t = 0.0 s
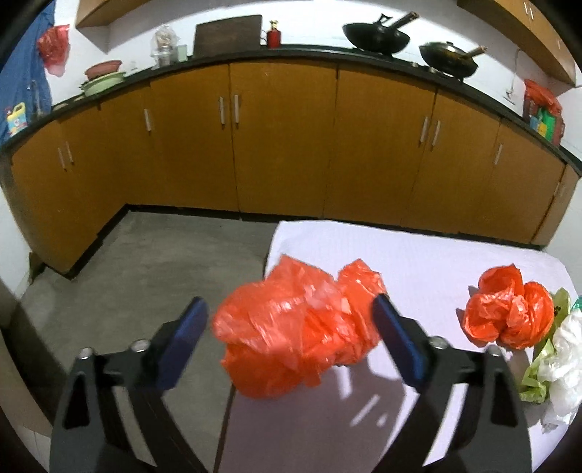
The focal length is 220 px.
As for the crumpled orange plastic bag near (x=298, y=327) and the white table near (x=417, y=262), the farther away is the white table.
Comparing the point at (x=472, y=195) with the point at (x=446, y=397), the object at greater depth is the point at (x=472, y=195).
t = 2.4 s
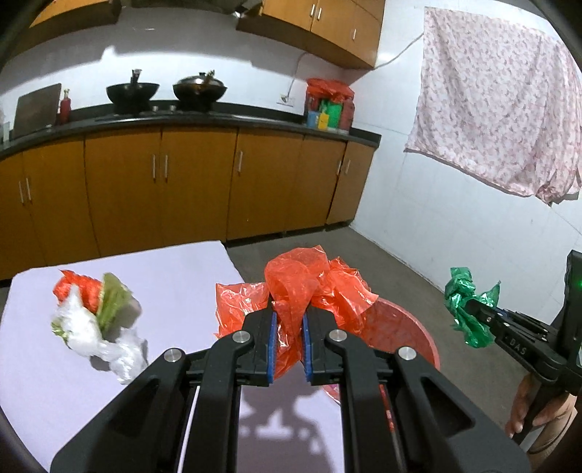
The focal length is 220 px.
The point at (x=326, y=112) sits 165 cm from the camera.
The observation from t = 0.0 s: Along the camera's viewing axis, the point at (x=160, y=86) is 65 cm out.
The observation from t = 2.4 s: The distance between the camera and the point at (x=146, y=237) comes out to 98 cm.
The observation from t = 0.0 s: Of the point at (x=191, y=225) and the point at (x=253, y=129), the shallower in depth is the point at (x=253, y=129).
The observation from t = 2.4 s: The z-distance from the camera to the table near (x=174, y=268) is 39 cm.
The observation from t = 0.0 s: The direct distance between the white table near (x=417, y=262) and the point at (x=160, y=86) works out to 104 cm.
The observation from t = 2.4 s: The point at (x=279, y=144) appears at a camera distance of 117 cm.
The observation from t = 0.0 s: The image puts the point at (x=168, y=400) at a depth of 46 cm.
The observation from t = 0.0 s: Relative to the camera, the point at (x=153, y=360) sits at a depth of 6 cm.
